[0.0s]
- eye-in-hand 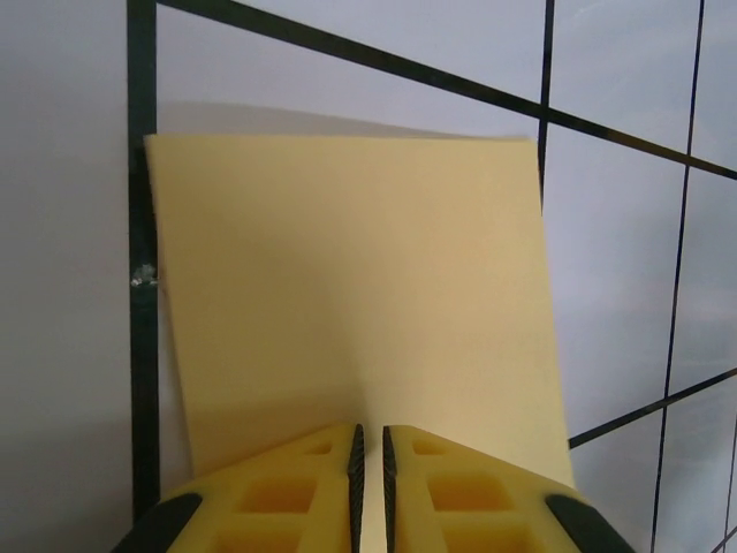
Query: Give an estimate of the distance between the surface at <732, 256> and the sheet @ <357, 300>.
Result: 22.6 cm
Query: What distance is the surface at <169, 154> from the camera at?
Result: 7.0 cm
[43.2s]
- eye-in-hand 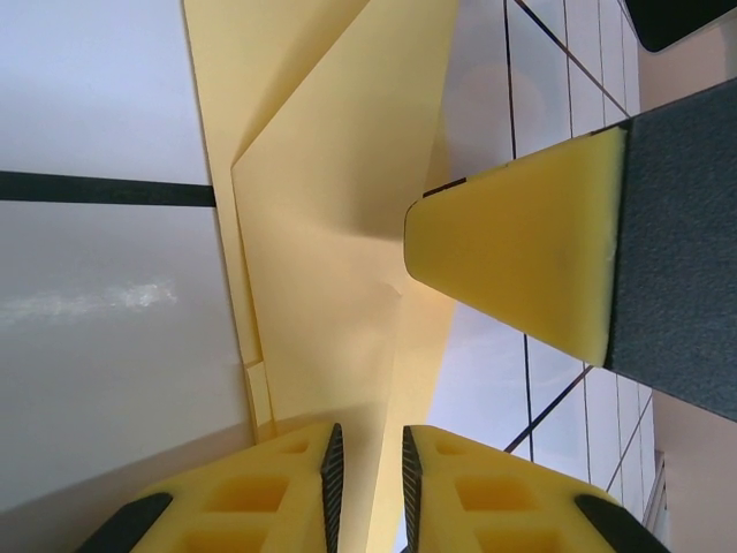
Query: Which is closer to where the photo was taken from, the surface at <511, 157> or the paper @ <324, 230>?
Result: the paper @ <324, 230>
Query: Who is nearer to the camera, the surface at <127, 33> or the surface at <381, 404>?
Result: the surface at <127, 33>
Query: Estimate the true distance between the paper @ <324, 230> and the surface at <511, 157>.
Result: 13.2 cm
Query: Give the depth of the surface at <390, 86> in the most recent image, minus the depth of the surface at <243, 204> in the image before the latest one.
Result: 4.5 cm
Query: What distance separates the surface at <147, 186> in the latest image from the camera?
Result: 7.6 cm
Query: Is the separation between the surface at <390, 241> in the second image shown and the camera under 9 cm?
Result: no
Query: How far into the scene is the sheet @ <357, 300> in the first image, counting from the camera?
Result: 9.3 cm
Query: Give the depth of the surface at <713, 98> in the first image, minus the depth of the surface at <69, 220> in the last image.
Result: 12.5 cm
